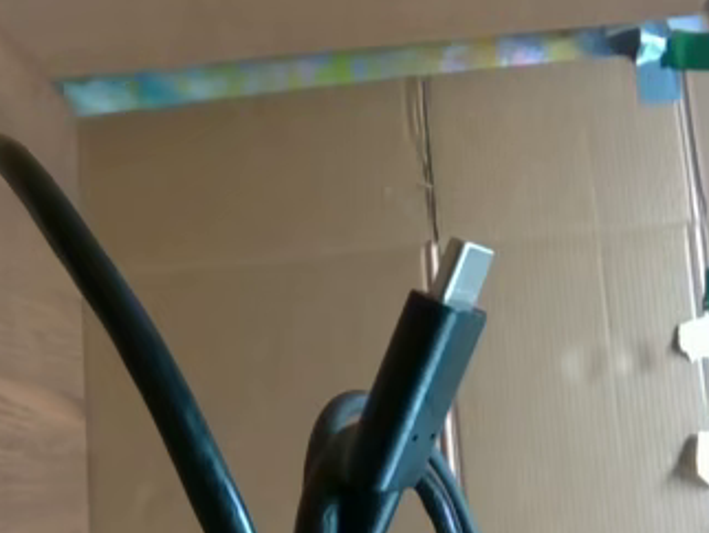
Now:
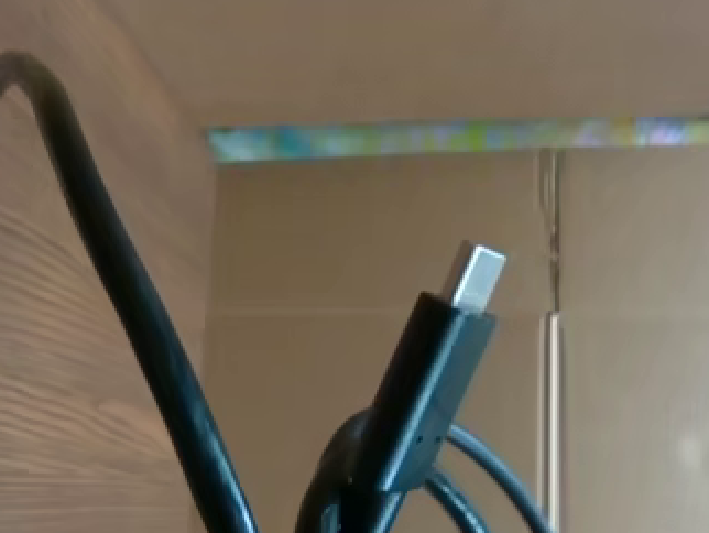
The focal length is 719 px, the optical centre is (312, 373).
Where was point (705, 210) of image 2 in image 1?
[569, 127]
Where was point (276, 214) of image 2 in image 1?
[144, 166]
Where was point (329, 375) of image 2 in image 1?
[216, 327]
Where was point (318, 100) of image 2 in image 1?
[171, 39]
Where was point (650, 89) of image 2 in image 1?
[505, 7]
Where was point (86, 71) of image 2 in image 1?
out of view
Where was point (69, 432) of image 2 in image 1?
out of view
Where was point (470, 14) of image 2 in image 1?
out of view
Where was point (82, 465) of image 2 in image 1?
out of view
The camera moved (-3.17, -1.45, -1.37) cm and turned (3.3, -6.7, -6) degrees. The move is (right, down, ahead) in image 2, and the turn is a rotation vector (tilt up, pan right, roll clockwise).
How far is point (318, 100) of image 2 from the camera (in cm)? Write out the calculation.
Match in image 1: (171, 39)
Lens distortion: small
Without the rotation = (171, 39) rotated by (-3.3, 6.7, 6) degrees = (291, 84)
Shift in x = 291 - 318 = -27 px
Pixels from centre = 291 - 312 = -21 px
Depth = (focal length · move right - pixels from centre · move ahead) / shift = (719 · (-3.17) - (-21) · (-1.37)) / (-27) = (-2279.23 - 28.77) / (-27) = -2308 / (-27) = 85.5 cm
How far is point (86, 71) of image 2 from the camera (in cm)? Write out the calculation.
Match in image 1: out of view, so can't triangulate
Depth by eye ≈ 64.8 cm
